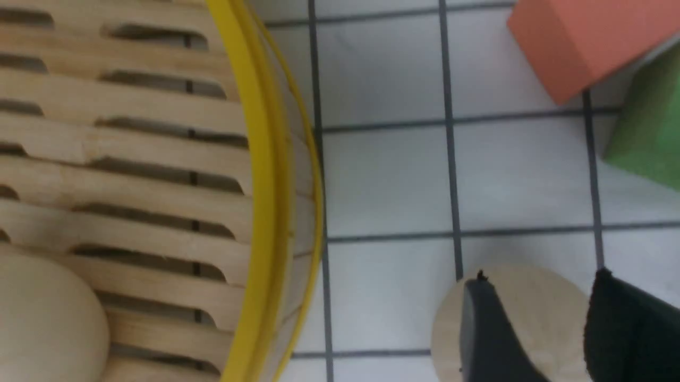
Question: How far back from the lens is the bun @ (552, 318)?
Answer: 6.2in.

Question: depth from camera for the point at (388, 320)
Answer: 6.8in.

Question: For this image, determine the depth of the point at (67, 109).
Answer: 6.5in.

Question: Let me know the depth of the point at (357, 57).
Answer: 7.1in.

Question: the depth at the point at (78, 22)?
Answer: 6.6in.

Question: Could you estimate how far the point at (69, 234) is from the camera?
Answer: 6.5in.

Question: What's the distance between the bun @ (552, 318) and the point at (362, 37)?
Answer: 4.7in.

Question: Q: distance between the point at (139, 288) and the point at (67, 109)?
Answer: 2.6in.

